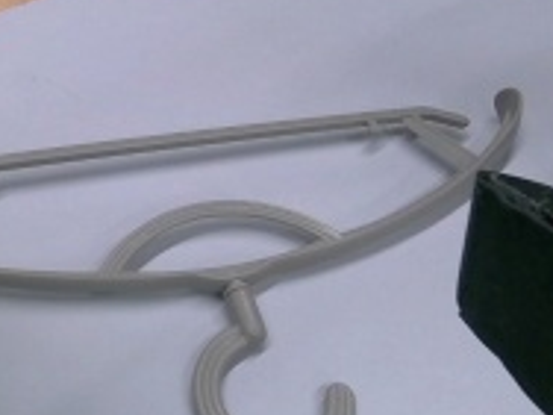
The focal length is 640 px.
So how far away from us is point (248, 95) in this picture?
16.5 in.
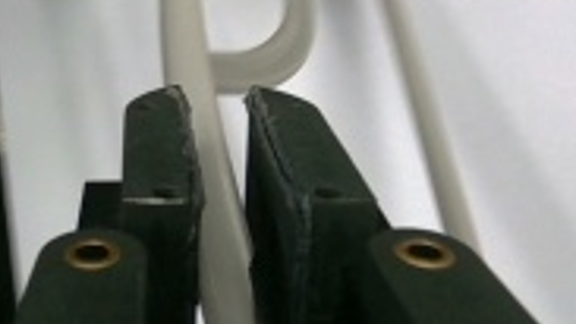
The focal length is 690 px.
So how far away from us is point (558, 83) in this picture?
11.8 in.
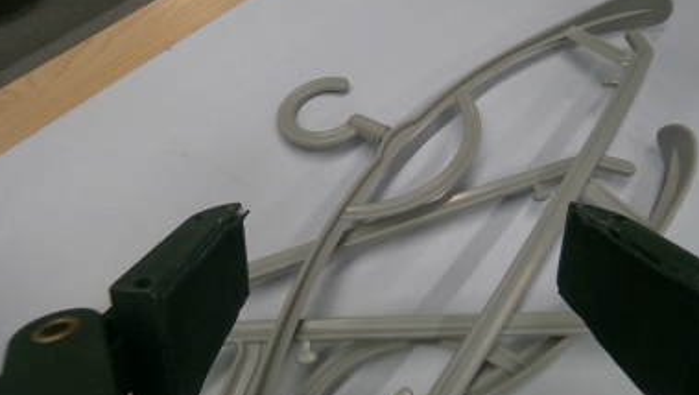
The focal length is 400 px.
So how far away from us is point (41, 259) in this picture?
9.3 in.
